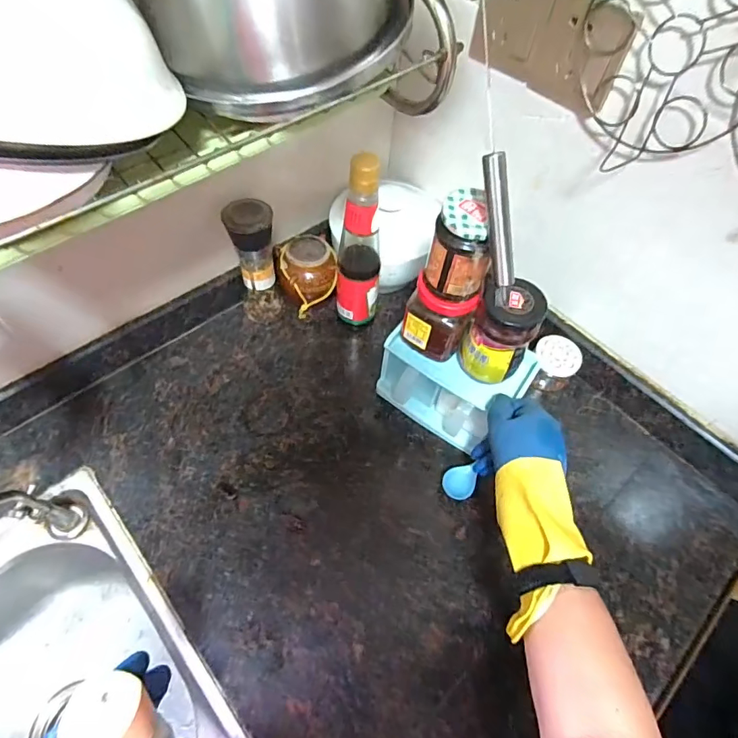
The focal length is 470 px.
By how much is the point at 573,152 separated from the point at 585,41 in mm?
111

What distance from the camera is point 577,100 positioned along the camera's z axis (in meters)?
0.49

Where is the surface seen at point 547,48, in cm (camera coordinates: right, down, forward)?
(18.4, -33.0, 48.4)

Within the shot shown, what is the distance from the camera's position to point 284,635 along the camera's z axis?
49.2 centimetres

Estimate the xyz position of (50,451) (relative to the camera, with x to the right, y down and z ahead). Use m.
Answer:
(-0.396, 0.103, 0.583)

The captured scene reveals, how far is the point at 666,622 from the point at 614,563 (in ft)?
0.24

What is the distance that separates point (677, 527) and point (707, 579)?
62 mm

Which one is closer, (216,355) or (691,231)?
(691,231)

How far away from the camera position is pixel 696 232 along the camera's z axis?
50.0cm

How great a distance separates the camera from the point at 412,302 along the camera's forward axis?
1.738 feet

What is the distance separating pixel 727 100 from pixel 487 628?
1.812 feet

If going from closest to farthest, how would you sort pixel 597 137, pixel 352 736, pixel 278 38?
pixel 278 38, pixel 352 736, pixel 597 137

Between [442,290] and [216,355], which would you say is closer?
[442,290]

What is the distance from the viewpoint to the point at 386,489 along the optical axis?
1.914ft

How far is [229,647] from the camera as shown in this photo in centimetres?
48.5

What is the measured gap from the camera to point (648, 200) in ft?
1.69

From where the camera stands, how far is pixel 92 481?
57.0 centimetres

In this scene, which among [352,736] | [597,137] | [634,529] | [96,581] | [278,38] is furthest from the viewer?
[96,581]

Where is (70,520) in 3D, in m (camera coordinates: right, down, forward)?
(-0.350, 0.178, 0.550)

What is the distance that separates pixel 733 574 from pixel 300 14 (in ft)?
2.33

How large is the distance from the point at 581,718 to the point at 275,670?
0.954 feet

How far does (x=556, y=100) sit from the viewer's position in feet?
1.66

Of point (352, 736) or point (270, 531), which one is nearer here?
point (352, 736)
